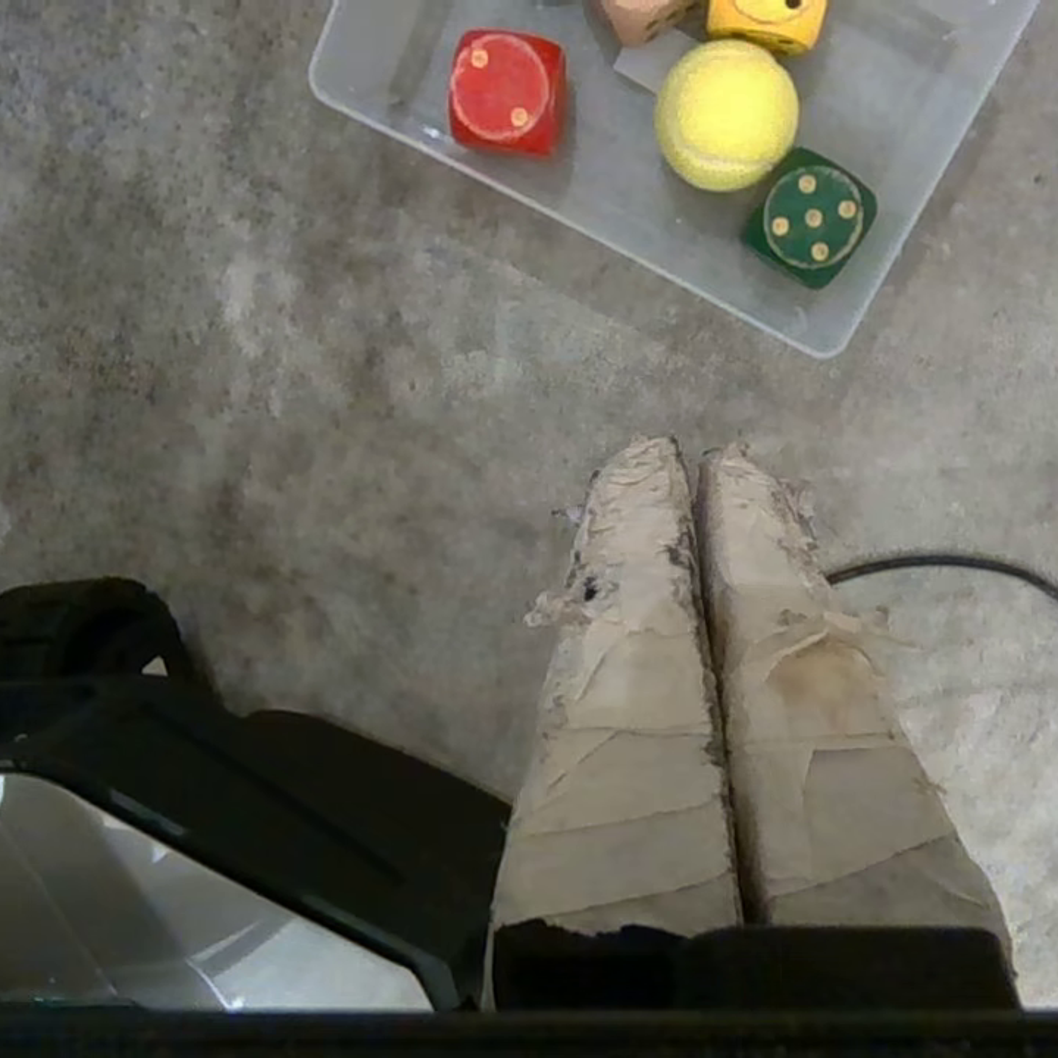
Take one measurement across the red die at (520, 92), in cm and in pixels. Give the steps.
Physical size ~ 5.1 cm
Endpoints: (450, 84), (564, 98)
Size in the image = sqrt((564 - 450)**2 + (98 - 84)**2) = 115 px
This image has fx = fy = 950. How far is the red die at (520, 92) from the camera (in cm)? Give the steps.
Depth = focal length * physical size / size in the image = 950 * 5.1 / 115 = 42.1 cm
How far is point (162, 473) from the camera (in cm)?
54.0
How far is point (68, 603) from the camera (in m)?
0.480
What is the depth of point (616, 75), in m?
0.464
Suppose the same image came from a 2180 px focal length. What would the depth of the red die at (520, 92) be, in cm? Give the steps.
Depth = focal length * physical size / size in the image = 2180 * 5.1 / 115 = 96.7 cm
